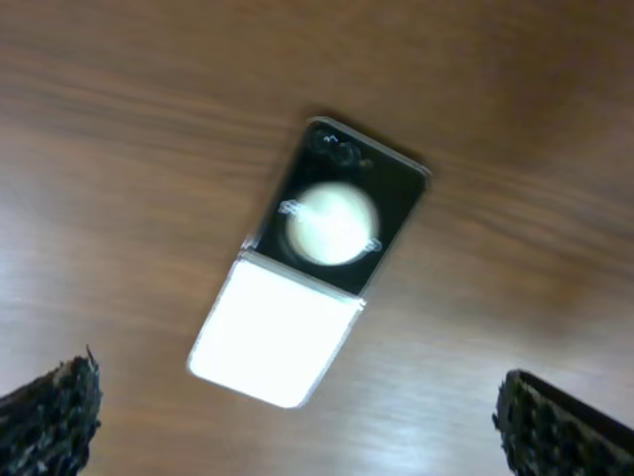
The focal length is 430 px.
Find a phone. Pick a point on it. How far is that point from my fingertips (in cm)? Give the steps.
Where the fingertips would meet: at (302, 391), depth ≈ 9.5 cm
Phone: at (289, 302), depth ≈ 24.6 cm
Ahead = object depth − fingertip depth = 24.6 − 9.5 = 15.1 cm
Right of the fingertips ≈ -0.9 cm
Down from the fingertips ≈ 0.2 cm
Distance = √(ahead² + right² + down²) = √(15.1² + (-0.9)² + 0.2²) = 15.1 cm
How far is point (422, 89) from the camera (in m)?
0.211
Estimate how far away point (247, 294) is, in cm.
24.2
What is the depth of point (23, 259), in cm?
22.8
